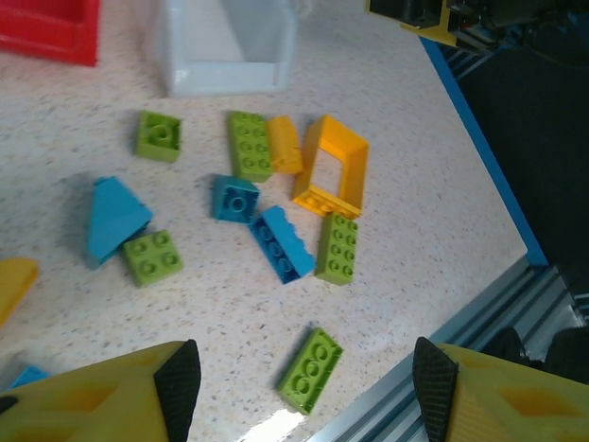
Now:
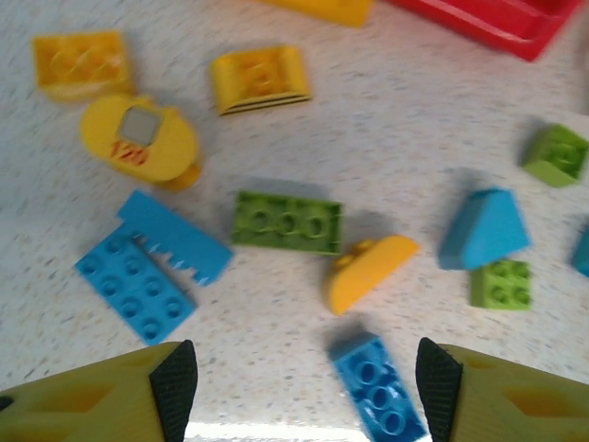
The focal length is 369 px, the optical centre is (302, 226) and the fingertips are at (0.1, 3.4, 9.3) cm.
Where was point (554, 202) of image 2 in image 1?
[180, 173]
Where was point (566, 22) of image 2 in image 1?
[94, 28]
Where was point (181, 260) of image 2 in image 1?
out of view
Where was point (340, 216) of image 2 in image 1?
out of view
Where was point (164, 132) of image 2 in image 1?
out of view
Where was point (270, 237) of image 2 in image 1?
out of view
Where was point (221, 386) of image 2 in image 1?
out of view
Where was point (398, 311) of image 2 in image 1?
[64, 329]
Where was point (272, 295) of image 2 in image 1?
out of view
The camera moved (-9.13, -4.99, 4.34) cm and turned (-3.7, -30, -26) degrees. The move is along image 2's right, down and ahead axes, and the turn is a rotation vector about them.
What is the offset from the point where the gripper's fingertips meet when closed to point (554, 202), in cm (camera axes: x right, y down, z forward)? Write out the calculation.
Same point in image 1: (180, 173)
Lens distortion: small
With the camera's turn undone = (180, 173) rotated by (3.7, 30, 26) degrees = (413, 145)
Disparity in x = 413 - 554 = -141 px
Pixels from centre = 413 - 302 = 111 px
Depth = (focal length * move right - pixels from centre * move ahead) / disparity = (369 * (-9.13) - 111 * 4.34) / (-141) = (-3368.97 - 481.74) / (-141) = -3850.71 / (-141) = 27.3 cm
Right of the camera: about 18.9 cm
Down from the camera: about -1.8 cm
Offset = (right, down, depth) - fingertips = (18.9, -1.8, 27.3) - (0.1, 3.4, 9.3) = (18.8, -5.2, 18.0) cm
Would the fingertips close on that exact spot? no
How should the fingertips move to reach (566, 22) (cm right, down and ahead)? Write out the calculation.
Same point in image 1: (94, 28)
Lens distortion: small
With the camera's turn undone = (94, 28) rotated by (3.7, 30, 26) degrees = (401, -13)
Disparity in x = 401 - 566 = -165 px
Pixels from centre = 401 - 302 = 99 px
Depth = (focal length * move right - pixels from centre * move ahead) / disparity = (369 * (-9.13) - 99 * 4.34) / (-165) = (-3368.97 - 429.66) / (-165) = -3798.63 / (-165) = 23.0 cm
Right of the camera: about 16.7 cm
Down from the camera: about -12.9 cm
Offset = (right, down, depth) - fingertips = (16.7, -12.9, 23.0) - (0.1, 3.4, 9.3) = (16.6, -16.3, 13.7) cm
Would the fingertips close on that exact spot? no
